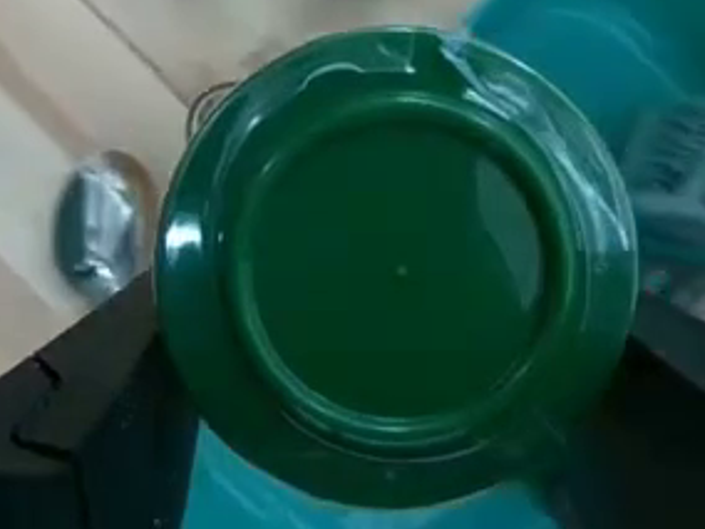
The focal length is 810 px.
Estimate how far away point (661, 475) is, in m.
0.078
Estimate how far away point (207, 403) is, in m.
0.078
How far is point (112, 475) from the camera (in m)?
0.067
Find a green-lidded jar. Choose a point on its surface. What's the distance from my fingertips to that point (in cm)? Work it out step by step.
Where the fingertips would meet: at (381, 294), depth ≈ 10.9 cm
Green-lidded jar: at (398, 276), depth ≈ 7.7 cm
Forward = object depth - fingertip depth = 7.7 - 10.9 = -3.2 cm
Right of the fingertips ≈ -0.2 cm
Down from the fingertips ≈ -0.7 cm
Total distance = √(forward² + right² + down²) = √((-3.2)² + (-0.2)² + (-0.7)²) = 3.3 cm
